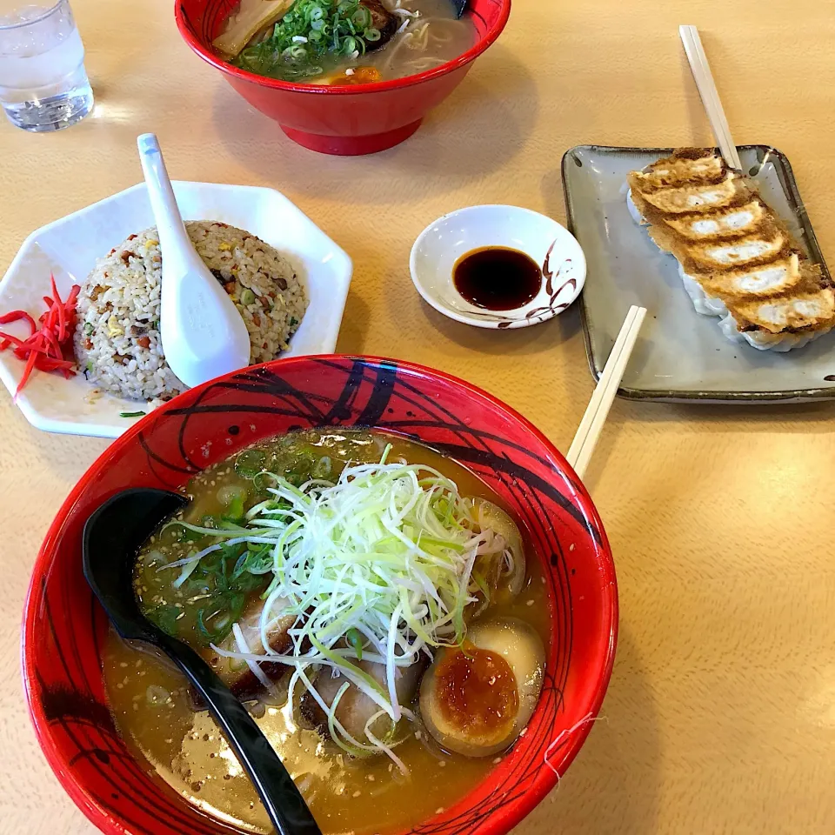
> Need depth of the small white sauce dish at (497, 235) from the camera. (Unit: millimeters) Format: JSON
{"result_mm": 565}
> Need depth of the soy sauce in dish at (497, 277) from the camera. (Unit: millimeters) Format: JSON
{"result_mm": 551}
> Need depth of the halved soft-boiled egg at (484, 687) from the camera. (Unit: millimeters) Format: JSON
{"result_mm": 375}
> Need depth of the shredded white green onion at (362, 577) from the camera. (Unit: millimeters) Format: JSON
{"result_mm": 383}
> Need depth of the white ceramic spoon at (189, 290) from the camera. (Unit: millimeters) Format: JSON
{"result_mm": 461}
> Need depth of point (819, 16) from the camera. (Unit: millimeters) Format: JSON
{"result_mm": 701}
